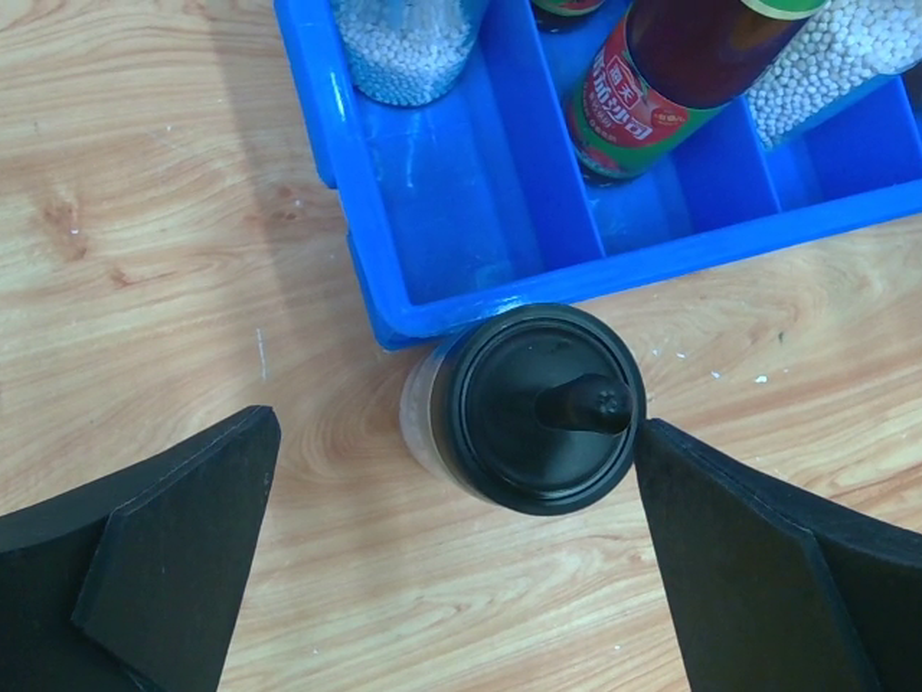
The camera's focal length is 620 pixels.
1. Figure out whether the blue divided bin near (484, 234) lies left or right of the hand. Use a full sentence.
The blue divided bin is positioned to the gripper's right.
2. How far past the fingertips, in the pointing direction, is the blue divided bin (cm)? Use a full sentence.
The blue divided bin lies ahead of the gripper tips, along the gripper axis, by 14.8 centimeters.
